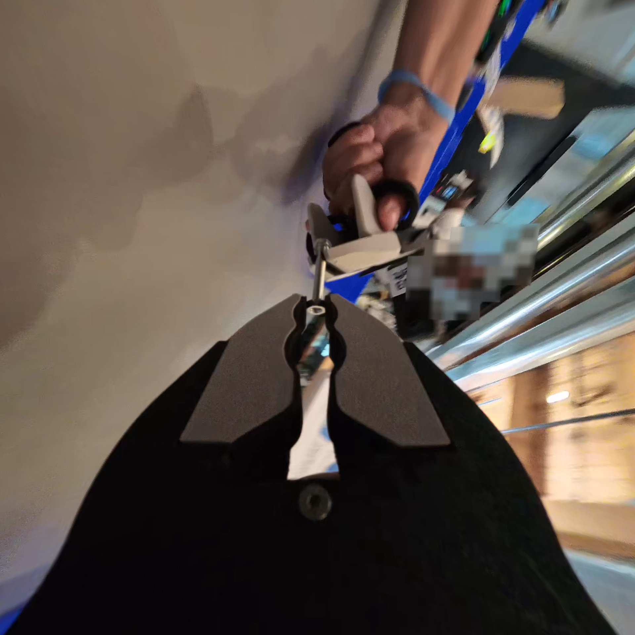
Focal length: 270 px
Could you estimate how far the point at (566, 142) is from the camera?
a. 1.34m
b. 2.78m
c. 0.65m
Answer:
b.
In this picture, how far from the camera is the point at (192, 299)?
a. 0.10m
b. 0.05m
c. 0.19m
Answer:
c.
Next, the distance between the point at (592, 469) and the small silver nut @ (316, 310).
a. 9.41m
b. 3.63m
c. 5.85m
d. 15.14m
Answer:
b.
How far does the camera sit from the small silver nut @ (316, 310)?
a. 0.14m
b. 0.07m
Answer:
a.
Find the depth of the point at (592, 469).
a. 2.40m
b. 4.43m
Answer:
a.
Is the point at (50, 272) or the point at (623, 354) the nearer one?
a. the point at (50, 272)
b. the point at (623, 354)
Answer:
a.
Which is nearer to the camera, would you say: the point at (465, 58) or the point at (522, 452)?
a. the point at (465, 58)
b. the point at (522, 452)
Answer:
a.
